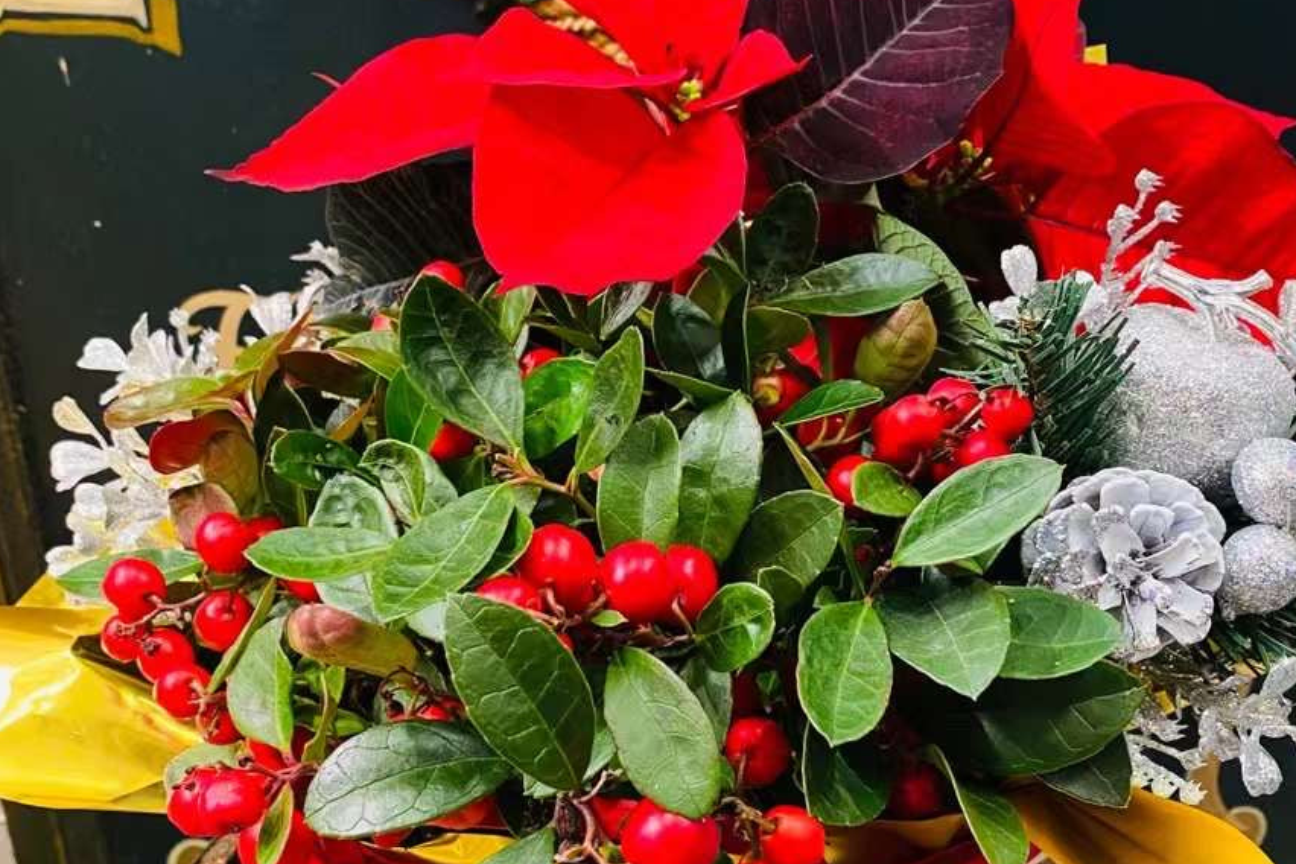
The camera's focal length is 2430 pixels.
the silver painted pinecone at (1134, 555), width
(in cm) 4.9 cm.
